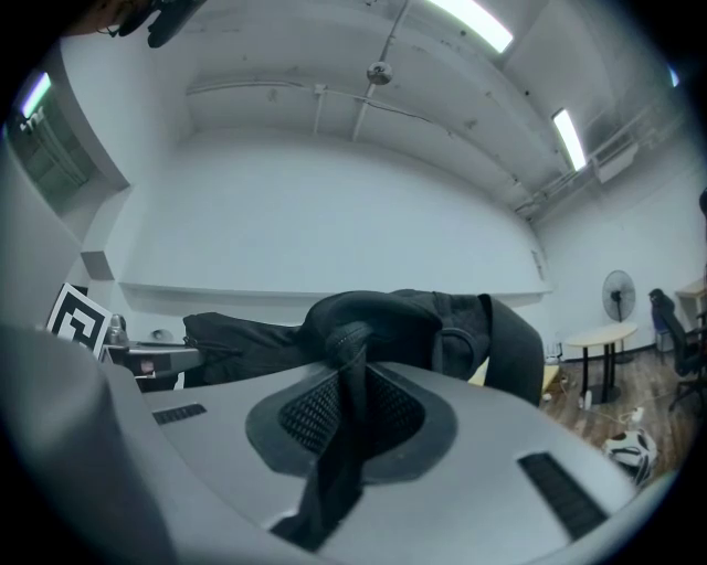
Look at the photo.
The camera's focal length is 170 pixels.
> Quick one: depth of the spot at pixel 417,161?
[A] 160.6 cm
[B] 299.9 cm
A
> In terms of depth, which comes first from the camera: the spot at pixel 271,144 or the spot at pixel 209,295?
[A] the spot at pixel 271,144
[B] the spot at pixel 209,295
B
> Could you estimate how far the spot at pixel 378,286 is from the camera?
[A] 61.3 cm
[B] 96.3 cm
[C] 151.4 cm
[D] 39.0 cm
B
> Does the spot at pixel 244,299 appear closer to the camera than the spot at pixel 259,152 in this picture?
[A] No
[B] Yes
B
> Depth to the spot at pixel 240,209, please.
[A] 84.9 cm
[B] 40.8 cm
A
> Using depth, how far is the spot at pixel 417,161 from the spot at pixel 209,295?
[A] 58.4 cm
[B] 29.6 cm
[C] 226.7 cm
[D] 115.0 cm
C
